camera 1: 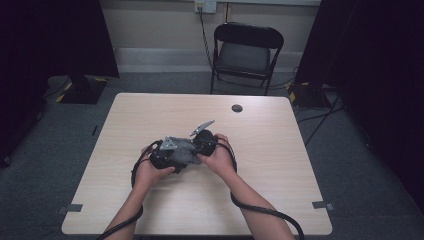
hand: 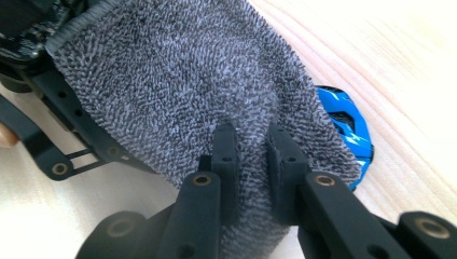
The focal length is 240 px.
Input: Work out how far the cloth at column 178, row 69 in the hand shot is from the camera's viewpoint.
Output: 10.7 centimetres
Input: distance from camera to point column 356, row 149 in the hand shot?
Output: 14.0 centimetres
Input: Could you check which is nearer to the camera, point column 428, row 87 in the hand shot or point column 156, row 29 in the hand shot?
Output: Point column 156, row 29 in the hand shot
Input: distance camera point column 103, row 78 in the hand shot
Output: 9.3 centimetres
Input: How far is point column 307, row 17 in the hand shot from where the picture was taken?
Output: 20.0 centimetres
